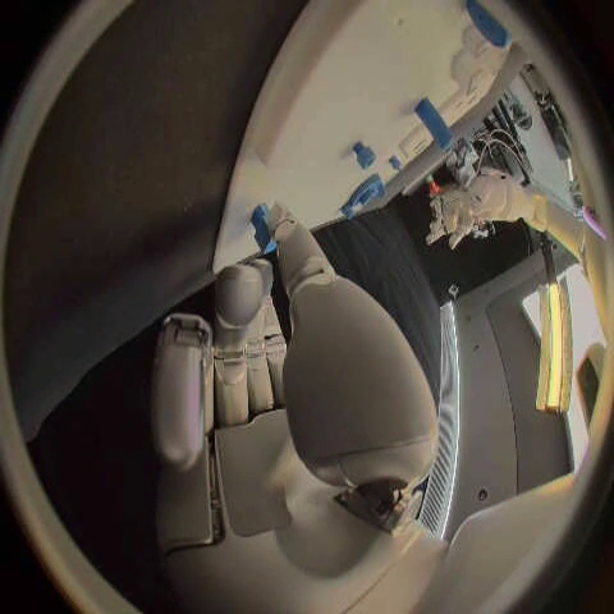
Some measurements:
**Question:** How far does point (324, 201) lie from the point of view of this shot?
**Answer:** Depth: 209 millimeters.

**Question:** Tell me how far it is between point (193, 232) and point (219, 191).
**Answer:** Straight line: 30 millimeters.

**Question:** How far apart, point to point, are point (334, 132) and point (324, 201)?
**Answer:** It's about 133 millimeters.

**Question:** In three-dimensional space, how far apart are point (314, 161) and point (160, 241)?
**Answer:** I get 103 millimeters.

**Question:** Estimate depth: point (193, 232).
**Answer:** 100 millimeters, roughly.

**Question:** Please report the distance between the lens and point (160, 241).
**Answer:** Point (160, 241) sits about 81 millimeters away.

